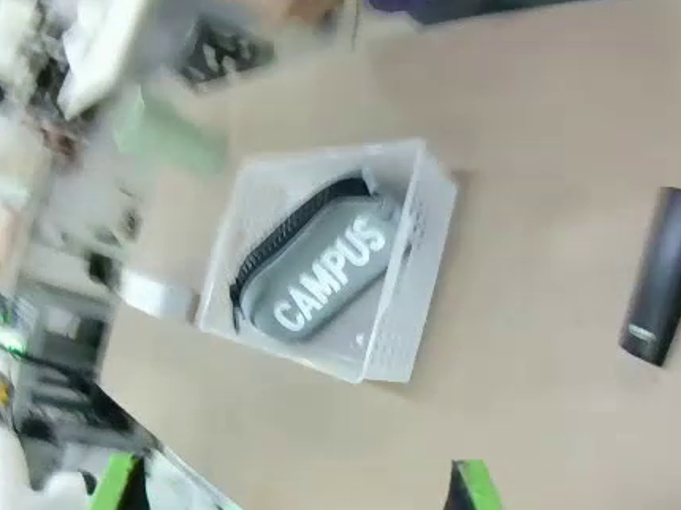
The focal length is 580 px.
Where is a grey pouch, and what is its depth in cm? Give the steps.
Pixel: (322, 257)
Edges: (280, 225), (347, 302)
Size in the image = sqrt((347 - 280)^2 + (302 - 225)^2) = 102 px
Actual size: about 10.6 cm
Depth = focal length * actual size / size in the image = 580 * 10.6 / 102 = 60.3 cm
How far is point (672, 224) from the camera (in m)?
0.301
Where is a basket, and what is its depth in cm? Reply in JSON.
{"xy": [372, 341], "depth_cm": 48.0}
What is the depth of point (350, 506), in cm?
53.1
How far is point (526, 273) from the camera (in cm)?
44.2
